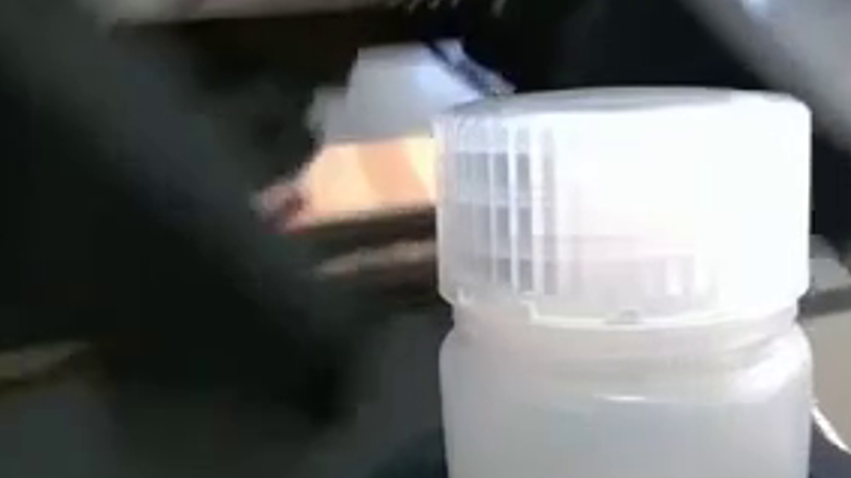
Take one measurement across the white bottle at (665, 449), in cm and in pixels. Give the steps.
Actual size: about 3.2 cm
Opposite edges: (446, 453), (807, 448)
Size in pixels = sqrt((807 - 446)^2 + (453 - 448)^2) = 361 px
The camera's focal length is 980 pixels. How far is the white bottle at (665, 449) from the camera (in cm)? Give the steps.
Distance from the camera = focal length * actual size / size in pixels = 980 * 3.2 / 361 = 8.7 cm
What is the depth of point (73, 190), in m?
0.08
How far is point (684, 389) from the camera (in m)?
0.08
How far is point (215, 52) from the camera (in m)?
0.15
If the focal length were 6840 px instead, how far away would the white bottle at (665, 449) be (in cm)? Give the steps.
Distance from the camera = focal length * actual size / size in pixels = 6840 * 3.2 / 361 = 60.6 cm
